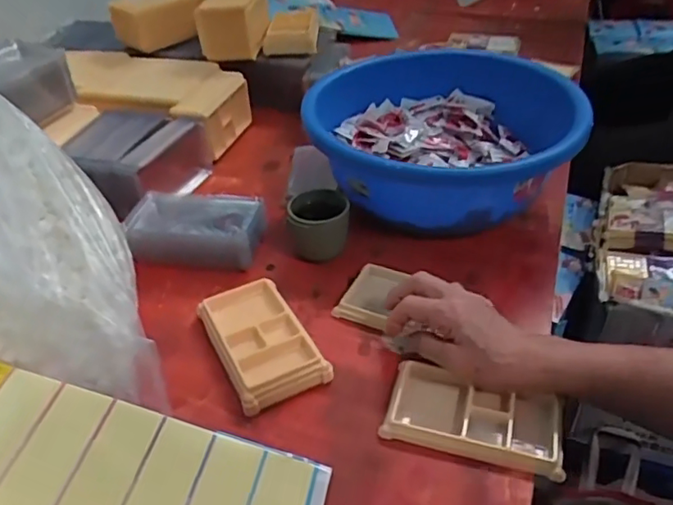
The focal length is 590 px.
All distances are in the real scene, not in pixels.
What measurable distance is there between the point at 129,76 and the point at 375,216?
53.0 centimetres

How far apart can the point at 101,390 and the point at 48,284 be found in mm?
98

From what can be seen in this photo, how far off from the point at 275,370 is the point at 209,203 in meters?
0.252

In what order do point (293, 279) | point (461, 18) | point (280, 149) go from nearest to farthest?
point (293, 279) < point (280, 149) < point (461, 18)

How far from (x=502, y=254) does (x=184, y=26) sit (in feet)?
2.060

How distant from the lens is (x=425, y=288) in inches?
20.09

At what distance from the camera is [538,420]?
493 millimetres

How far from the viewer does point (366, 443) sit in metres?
0.470

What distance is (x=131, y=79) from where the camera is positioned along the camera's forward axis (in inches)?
37.34

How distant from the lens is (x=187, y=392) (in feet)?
1.686

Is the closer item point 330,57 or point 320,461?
point 320,461

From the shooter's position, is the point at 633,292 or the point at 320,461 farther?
the point at 633,292

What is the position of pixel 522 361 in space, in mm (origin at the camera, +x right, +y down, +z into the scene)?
(147, 86, 466)

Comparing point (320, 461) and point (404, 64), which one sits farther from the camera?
point (404, 64)

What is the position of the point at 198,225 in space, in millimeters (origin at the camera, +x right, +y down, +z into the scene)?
(-162, -32, 693)

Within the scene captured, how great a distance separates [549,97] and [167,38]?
0.597 meters

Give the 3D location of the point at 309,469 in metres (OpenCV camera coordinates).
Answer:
(-0.020, 0.164, 0.447)

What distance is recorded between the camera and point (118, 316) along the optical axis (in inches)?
18.67

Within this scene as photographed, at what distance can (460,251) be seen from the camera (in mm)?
649

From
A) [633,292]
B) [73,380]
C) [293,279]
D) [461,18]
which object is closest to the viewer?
[73,380]

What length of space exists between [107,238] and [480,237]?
39.5cm

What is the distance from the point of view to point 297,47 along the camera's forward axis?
91.9 centimetres

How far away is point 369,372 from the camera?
529 mm
